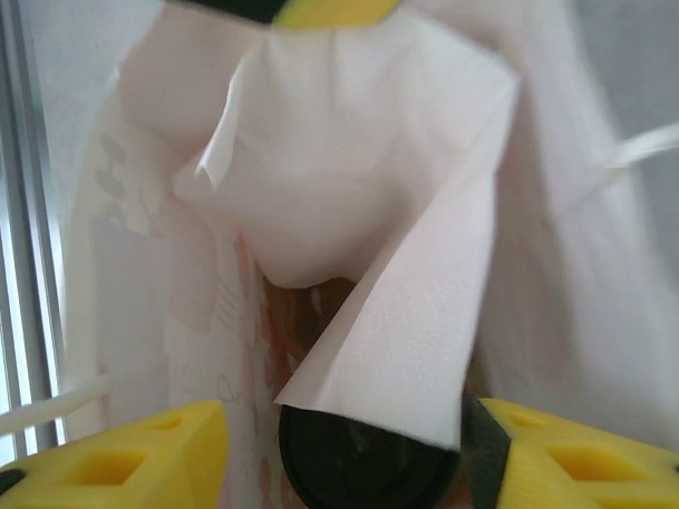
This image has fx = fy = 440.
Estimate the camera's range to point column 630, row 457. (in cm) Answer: About 6.5 cm
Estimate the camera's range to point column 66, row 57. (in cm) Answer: About 38.0 cm
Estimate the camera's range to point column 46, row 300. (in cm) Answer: About 35.7 cm
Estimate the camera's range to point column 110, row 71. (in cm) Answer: About 37.6 cm
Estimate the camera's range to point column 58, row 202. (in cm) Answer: About 36.6 cm
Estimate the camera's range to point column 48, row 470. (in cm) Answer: About 6.3 cm
